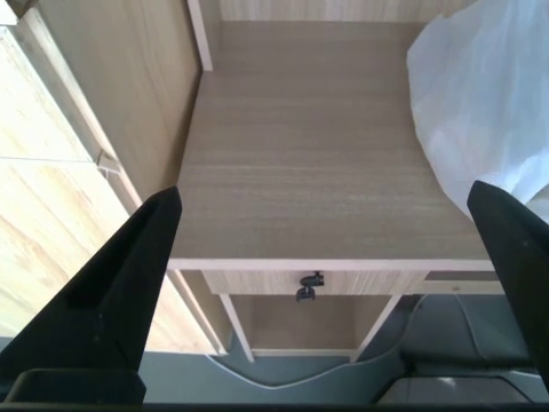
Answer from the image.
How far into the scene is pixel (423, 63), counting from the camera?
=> 53.8 centimetres
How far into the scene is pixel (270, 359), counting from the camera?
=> 101.7 centimetres
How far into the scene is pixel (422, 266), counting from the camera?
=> 40.8 centimetres
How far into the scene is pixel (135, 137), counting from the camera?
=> 40.6 centimetres
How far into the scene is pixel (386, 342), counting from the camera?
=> 103.2 centimetres
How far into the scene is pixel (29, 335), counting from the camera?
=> 7.5 centimetres
